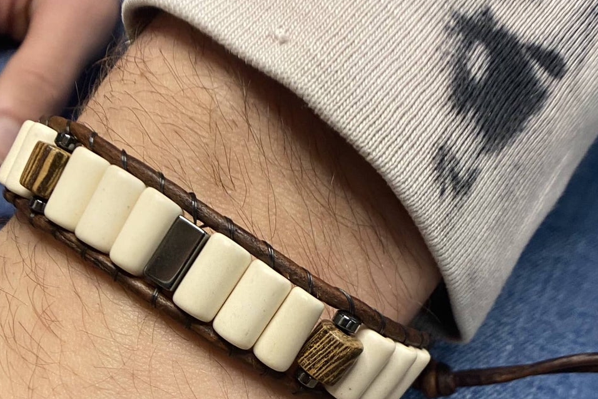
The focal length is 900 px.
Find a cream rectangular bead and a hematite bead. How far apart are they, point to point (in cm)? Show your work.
Cream rectangular bead: pixel (251, 304), depth ≈ 13.8 cm
Hematite bead: pixel (175, 253), depth ≈ 13.9 cm
Difference in the image plane ≈ 1.4 cm
Depth difference = 13.9 - 13.8 = 0.1 cm
Total distance = √(difference in the image plane² + depth difference²) = √(1.4² + 0.1²) = 1.4 cm
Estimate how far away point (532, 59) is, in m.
0.148
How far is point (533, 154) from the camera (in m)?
0.154
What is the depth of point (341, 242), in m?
0.149
